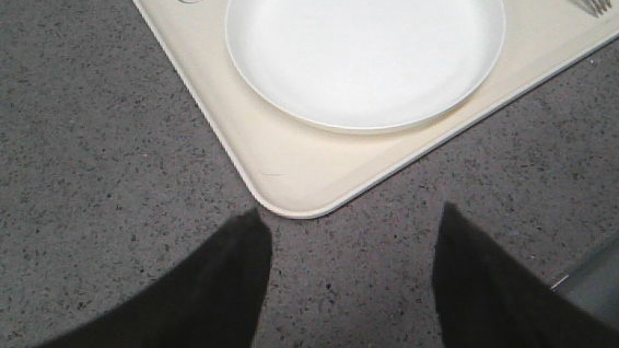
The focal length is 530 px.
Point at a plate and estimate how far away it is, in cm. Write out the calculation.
Pixel: (365, 26)
Edges: (225, 26), (504, 26)
Size in the image = 504 − 225 = 279 px
Physical size ≈ 18.2 cm
Depth = focal length × physical size / size in the image = 530 × 18.2 / 279 = 34.6 cm
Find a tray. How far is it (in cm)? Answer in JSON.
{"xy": [300, 169], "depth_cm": 31.4}
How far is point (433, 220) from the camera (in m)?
0.293
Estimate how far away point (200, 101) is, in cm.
32.8
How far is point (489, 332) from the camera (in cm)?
9.0
